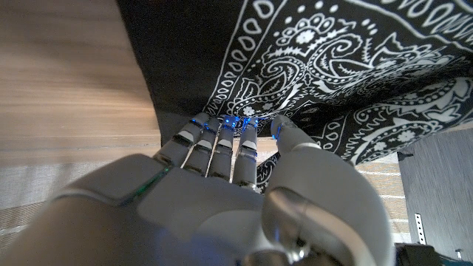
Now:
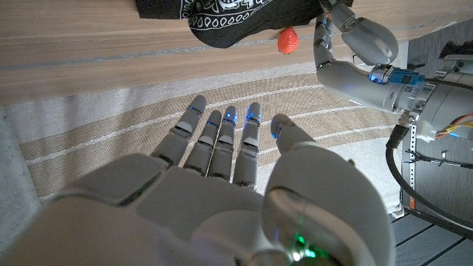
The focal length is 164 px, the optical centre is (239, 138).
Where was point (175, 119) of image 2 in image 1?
hidden
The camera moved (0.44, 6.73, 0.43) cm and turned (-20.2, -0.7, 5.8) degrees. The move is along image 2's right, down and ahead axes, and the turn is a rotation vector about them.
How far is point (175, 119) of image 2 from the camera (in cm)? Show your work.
In image 1: hidden, so can't triangulate
Estimated depth ≈ 60.4 cm
